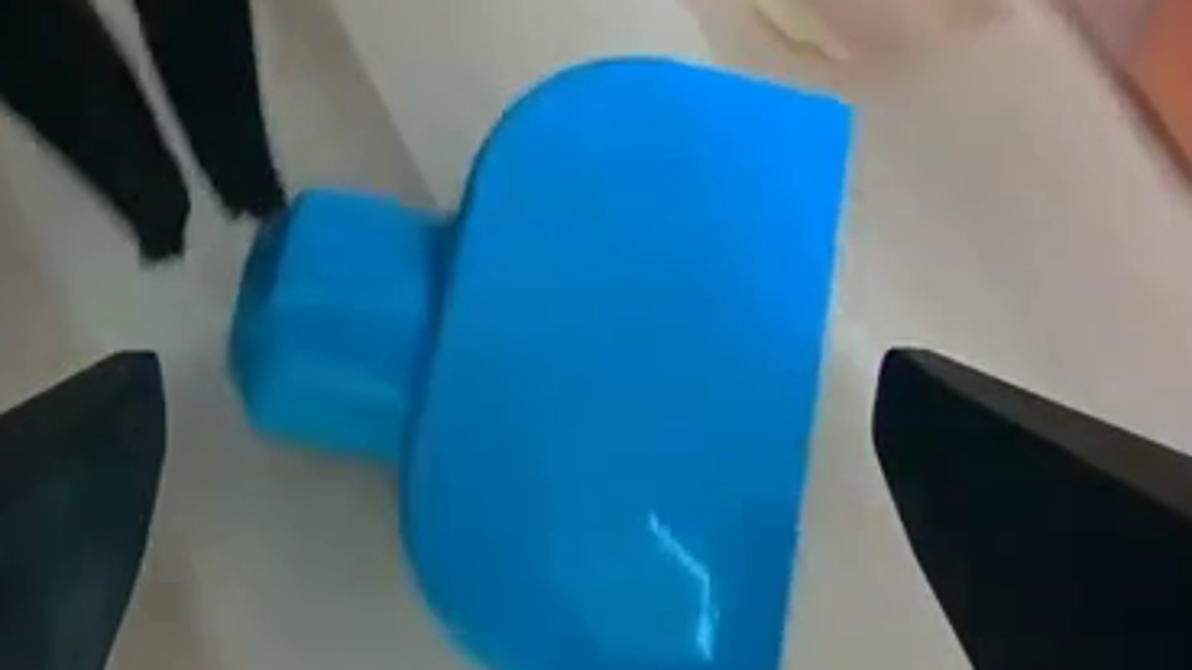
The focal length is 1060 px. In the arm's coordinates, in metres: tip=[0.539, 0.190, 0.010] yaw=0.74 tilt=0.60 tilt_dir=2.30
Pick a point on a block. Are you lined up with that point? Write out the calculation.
Block: pixel (633, 428)
Spot straight below the gripper: (548, 402)
Offset right in the picture ≈ 0.005 m
Offset up in the picture ≈ -0.003 m
Picture right, in the arm's axes = (cos(yaw), sin(yaw)) = (cos(0.74), sin(0.74)) = (0.738, 0.674)
Picture up, in the arm's axes = (-sin(yaw), cos(yaw)) = (-0.674, 0.738)
Move = offset right × picture right + offset up × picture up = 0.005 × (0.738, 0.674) + (-0.003) × (-0.674, 0.738) = (0.006, 0.001) m
Target = tip + move = (0.539, 0.190) + (0.006, 0.001) = (0.545, 0.191) m
Distance to move = √(0.006² + 0.001²) = 0.006 m
Lined up (within 0.02 m)? 0.006 < 0.02, so yes
